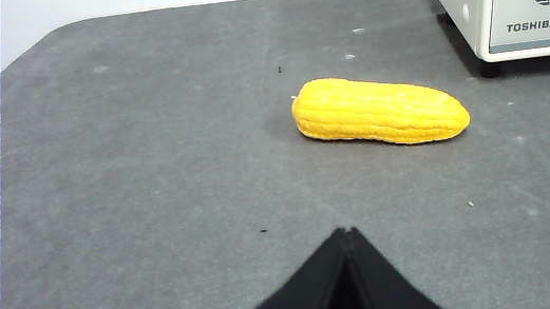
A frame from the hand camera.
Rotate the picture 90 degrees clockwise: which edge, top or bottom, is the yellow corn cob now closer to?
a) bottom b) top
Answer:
a)
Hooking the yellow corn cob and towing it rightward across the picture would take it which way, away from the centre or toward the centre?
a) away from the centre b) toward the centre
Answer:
a)
